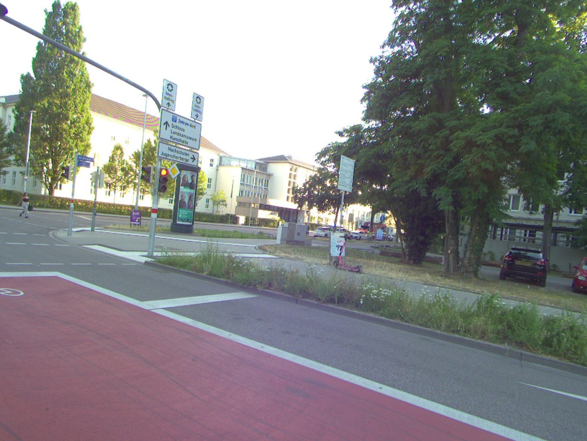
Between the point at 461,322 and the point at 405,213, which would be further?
the point at 405,213

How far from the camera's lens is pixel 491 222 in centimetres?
1502

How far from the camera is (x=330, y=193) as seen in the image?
35.2 meters

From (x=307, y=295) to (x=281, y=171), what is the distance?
72.3m

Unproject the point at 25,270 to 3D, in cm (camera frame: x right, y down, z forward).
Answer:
(-568, 102, 752)

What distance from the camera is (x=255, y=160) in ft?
258

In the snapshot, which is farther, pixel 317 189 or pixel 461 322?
pixel 317 189

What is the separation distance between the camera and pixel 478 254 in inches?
603

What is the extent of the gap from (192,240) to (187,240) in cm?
27

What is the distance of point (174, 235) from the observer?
75.9ft

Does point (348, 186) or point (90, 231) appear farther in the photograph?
point (90, 231)

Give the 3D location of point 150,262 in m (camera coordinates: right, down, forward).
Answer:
(-4.33, 1.22, 10.81)

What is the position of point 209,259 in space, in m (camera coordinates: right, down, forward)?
(-2.41, 1.07, 10.26)

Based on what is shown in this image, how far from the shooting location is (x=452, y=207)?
1332 cm

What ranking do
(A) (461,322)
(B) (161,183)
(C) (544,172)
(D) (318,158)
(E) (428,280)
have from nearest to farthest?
(A) (461,322) < (E) (428,280) < (C) (544,172) < (D) (318,158) < (B) (161,183)

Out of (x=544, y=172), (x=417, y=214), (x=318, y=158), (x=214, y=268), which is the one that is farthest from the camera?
(x=318, y=158)

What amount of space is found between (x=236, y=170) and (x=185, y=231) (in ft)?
168

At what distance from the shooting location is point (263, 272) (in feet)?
32.9

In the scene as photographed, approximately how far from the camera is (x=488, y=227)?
15.2m

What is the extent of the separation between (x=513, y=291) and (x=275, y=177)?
227ft

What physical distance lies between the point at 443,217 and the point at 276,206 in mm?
47485

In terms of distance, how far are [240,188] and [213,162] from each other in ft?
26.2

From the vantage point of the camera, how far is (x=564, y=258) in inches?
1163
